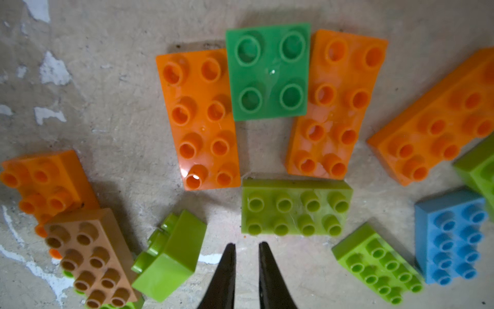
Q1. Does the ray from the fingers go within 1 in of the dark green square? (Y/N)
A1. N

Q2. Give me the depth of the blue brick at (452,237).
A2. 4.3 in

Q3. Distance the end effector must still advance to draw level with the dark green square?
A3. 0.5 in

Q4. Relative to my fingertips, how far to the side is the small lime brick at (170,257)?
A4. left 1.5 in

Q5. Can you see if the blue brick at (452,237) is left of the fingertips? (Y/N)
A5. N

